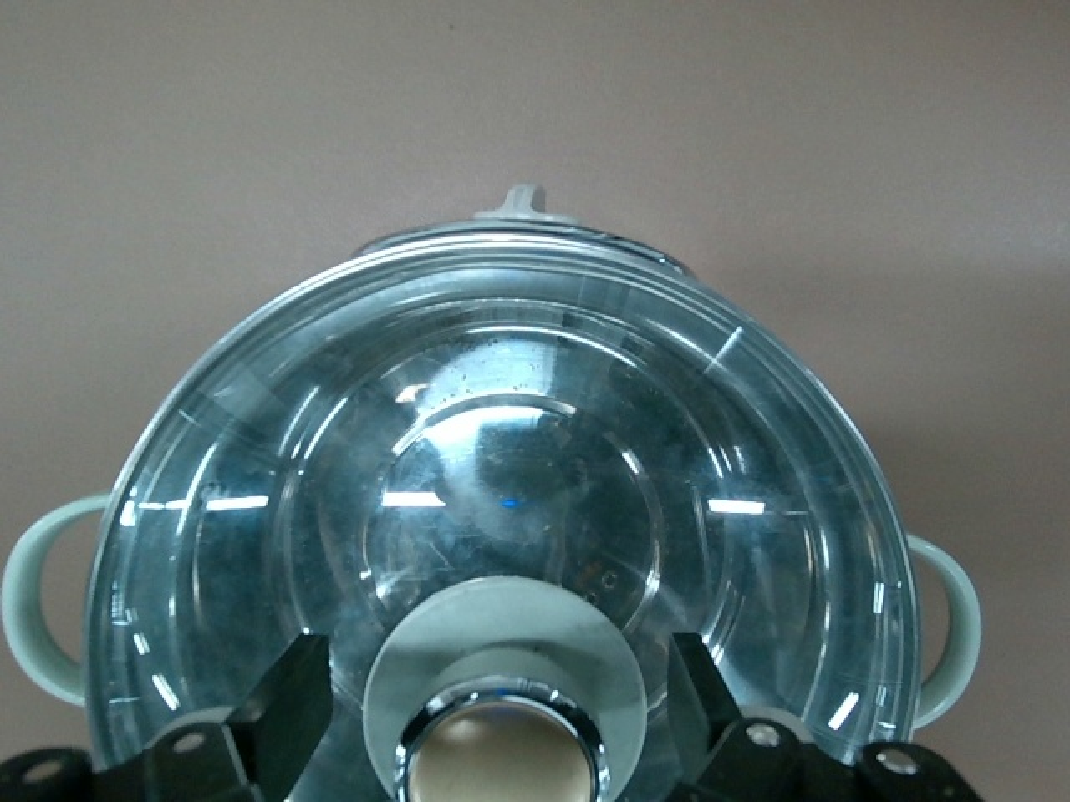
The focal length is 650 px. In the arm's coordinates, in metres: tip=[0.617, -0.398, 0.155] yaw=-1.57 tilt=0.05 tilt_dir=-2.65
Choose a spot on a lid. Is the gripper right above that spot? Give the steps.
Lid: pixel (504, 453)
Where the gripper would land: (499, 653)
Gap right in the image ≈ 0.001 m
Gap up in the image ≈ 0.043 m
Image right, in the arm's axes = (cos(yaw), sin(yaw)) = (cos(-1.57), sin(-1.57)) = (0.001, -1.000)
Image up, in the arm's axes = (-sin(yaw), cos(yaw)) = (1.000, 0.001)
Move = gap right · image right + gap up · image up = 0.001 · (0.001, -1.000) + 0.043 · (1.000, 0.001) = (0.043, -0.001) m
Goal = tip + move = (0.617, -0.398) + (0.043, -0.001) = (0.660, -0.399) m
Length of the move = √(0.043² + (-0.001)²) = 0.043 m
Lined up (within 0.02 m)? 0.043 ≥ 0.02, so no
